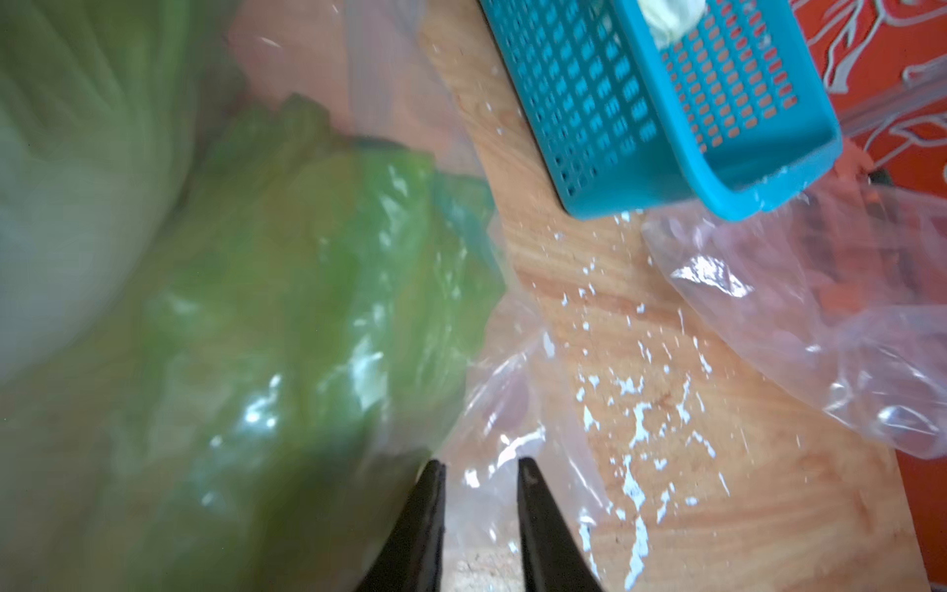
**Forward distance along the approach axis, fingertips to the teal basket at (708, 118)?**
29.3 cm.

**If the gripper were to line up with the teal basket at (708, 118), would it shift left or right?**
Right.

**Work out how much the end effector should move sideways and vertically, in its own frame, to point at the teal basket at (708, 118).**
Right 22.3 cm and up 7.9 cm.

